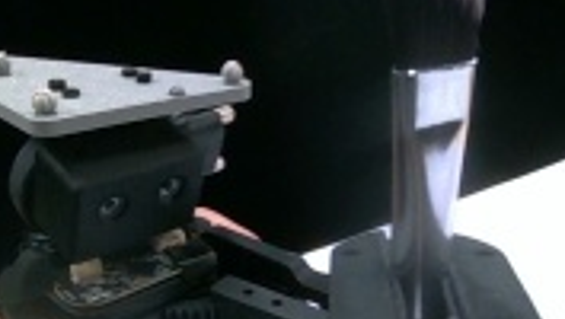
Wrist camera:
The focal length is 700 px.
What distance is the spot at column 253, row 11 from the camera at? I need it in inches. Format: JSON
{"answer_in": 46.3}
Let me check the distance from the spot at column 467, row 275 to the makeup brush at column 426, row 106. I need it in inches. Format: JSON
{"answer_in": 1.0}
In terms of depth, which comes first from the camera: the makeup brush at column 426, row 106 or the spot at column 122, row 126? Format: JSON
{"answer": "makeup brush at column 426, row 106"}
Say the depth of the spot at column 266, row 192. I need it in inches. Format: JSON
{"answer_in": 47.1}
closest to cam between the spot at column 103, row 177 and the spot at column 320, row 97? Format: JSON
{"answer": "spot at column 103, row 177"}
The spot at column 467, row 275 or the spot at column 320, row 173, which one's closer? Format: JSON
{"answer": "spot at column 467, row 275"}
